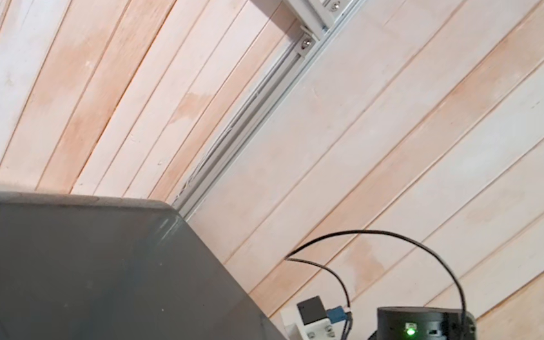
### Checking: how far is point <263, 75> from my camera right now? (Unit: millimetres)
811 millimetres from the camera.

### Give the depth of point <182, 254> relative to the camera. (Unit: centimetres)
It's roughly 24 centimetres from the lens.

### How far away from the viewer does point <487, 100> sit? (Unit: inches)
Point <487, 100> sits about 29 inches away.

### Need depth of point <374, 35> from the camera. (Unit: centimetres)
Point <374, 35> sits about 79 centimetres away.

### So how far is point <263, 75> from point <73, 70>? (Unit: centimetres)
Best guess: 37 centimetres.

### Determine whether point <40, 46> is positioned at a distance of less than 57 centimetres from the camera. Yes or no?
Yes.

